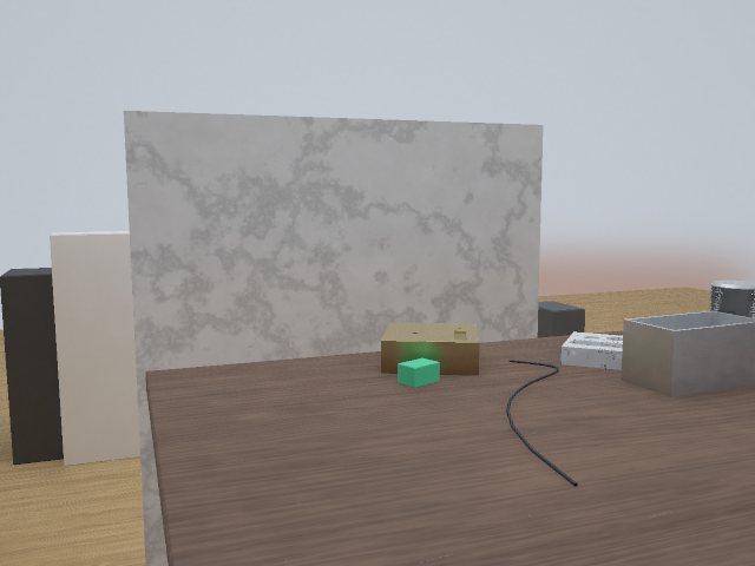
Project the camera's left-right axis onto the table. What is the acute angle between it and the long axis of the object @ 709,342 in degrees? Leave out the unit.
23
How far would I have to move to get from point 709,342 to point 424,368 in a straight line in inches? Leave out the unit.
14.2
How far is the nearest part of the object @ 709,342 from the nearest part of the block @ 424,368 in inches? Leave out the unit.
9.6
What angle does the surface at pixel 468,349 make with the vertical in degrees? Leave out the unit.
0
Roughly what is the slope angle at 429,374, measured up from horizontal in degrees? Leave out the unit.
90
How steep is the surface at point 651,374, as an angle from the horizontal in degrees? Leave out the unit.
90
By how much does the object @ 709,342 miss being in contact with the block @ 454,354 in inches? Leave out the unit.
7.5
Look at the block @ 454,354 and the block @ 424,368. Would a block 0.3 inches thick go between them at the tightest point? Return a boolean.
true
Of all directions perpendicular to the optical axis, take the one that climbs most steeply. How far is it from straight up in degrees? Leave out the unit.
7
